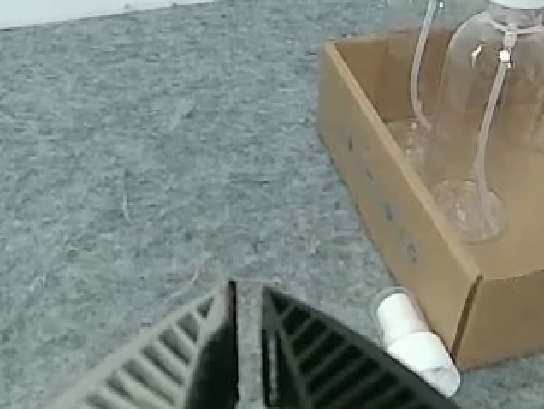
farther object (the surface at (515, 296) | the surface at (76, 269)) - the surface at (76, 269)
deeper of the surface at (0, 377) and the surface at (341, 50) - the surface at (341, 50)
the surface at (36, 158) distance from viewpoint - 39.5 cm
estimated depth of the surface at (303, 199) - 37.2 cm
depth to the surface at (461, 35) - 29.8 cm
distance from the surface at (341, 50) to the surface at (0, 377) - 21.0 cm
measured distance the surface at (461, 35) to the surface at (36, 158) - 21.9 cm
the surface at (515, 296) → the surface at (303, 199) length - 12.9 cm
